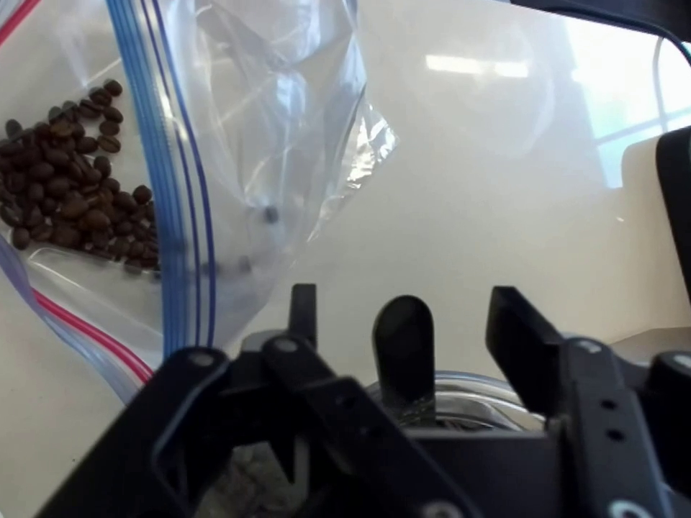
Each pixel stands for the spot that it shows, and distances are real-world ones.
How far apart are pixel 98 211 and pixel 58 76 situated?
0.067 meters

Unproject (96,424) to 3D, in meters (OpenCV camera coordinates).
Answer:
(-0.112, 0.075, 0.231)

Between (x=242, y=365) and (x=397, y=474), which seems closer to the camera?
(x=397, y=474)

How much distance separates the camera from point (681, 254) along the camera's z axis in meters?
0.667

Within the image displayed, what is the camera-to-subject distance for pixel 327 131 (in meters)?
0.206

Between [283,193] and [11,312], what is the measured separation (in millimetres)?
131

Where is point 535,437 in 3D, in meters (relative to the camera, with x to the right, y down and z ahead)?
(0.034, 0.033, 0.099)

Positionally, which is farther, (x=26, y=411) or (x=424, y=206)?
(x=424, y=206)

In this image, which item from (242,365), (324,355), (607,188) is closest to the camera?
(242,365)

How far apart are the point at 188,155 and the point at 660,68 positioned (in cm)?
76.5

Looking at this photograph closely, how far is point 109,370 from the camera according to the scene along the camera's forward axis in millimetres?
206

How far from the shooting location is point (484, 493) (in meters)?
0.084

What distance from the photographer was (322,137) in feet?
0.666

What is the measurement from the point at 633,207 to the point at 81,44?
581mm

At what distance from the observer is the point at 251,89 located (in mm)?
188

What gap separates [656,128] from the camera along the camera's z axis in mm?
694

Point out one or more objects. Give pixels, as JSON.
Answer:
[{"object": "black handle", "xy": [404, 345]}]

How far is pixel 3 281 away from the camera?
0.216 metres
